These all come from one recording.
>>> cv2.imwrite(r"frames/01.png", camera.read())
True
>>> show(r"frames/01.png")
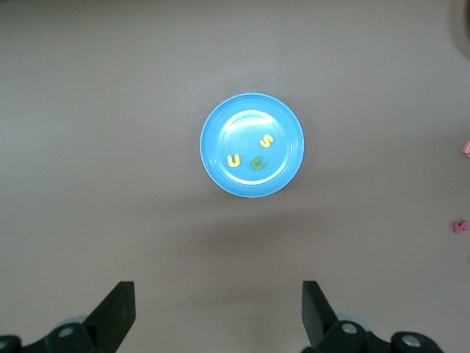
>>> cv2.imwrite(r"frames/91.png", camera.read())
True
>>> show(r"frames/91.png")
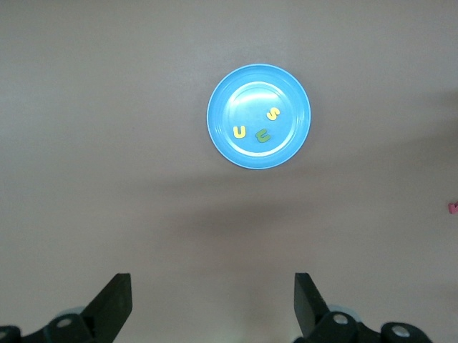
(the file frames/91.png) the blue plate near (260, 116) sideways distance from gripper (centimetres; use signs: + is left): -6.6
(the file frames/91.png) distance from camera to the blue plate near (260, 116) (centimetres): 54.5
